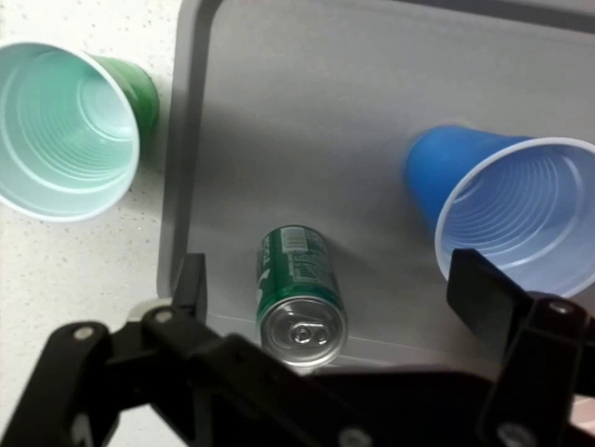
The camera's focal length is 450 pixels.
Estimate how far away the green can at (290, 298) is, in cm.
27.6
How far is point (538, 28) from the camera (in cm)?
29.3
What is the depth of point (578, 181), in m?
0.239
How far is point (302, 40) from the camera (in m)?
0.305
